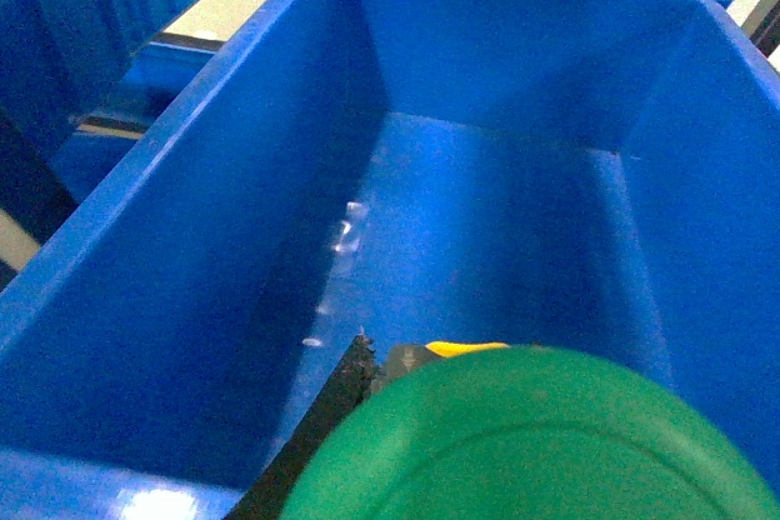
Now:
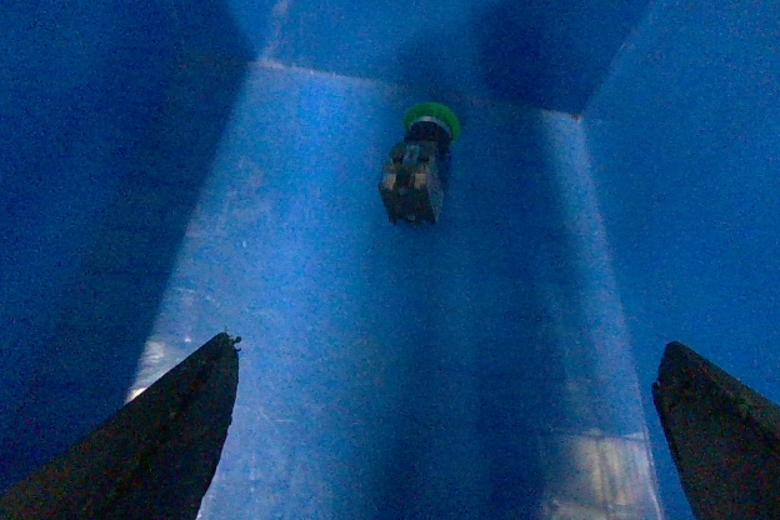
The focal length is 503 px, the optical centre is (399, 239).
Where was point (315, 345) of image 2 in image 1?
[435, 267]
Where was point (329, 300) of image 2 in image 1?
[443, 244]
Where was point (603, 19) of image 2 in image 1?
[630, 82]
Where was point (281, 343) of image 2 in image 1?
[414, 263]
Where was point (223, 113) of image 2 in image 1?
[373, 139]
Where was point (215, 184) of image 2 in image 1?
[369, 177]
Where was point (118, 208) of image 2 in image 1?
[312, 184]
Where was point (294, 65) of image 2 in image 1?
[418, 114]
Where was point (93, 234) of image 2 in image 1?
[300, 195]
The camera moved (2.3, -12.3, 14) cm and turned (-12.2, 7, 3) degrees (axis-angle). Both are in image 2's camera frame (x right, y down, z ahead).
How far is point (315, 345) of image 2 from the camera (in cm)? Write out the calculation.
Match in image 1: (435, 267)
Lens distortion: small
Corrected for the turn = (435, 267) rotated by (12.2, -7, -3) degrees = (372, 159)
Shift in y = 159 − 345 = -186 px
Pixels from centre = 159 − 239 = -80 px
Depth = (focal length × move down − pixels from centre × move ahead) / shift = (503 × (-12.3) − (-80) × 14) / (-186) = (-6186.9 − (-1120)) / (-186) = -5066.9 / (-186) = 27.2 cm
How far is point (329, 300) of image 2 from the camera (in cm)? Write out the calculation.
Match in image 1: (443, 244)
Lens distortion: small
Corrected for the turn = (443, 244) rotated by (12.2, -7, -3) degrees = (379, 135)
Shift in y = 135 − 300 = -165 px
Pixels from centre = 135 − 239 = -104 px
Depth = (focal length × move down − pixels from centre × move ahead) / shift = (503 × (-12.3) − (-104) × 14) / (-165) = (-6186.9 − (-1456)) / (-165) = -4730.9 / (-165) = 28.7 cm
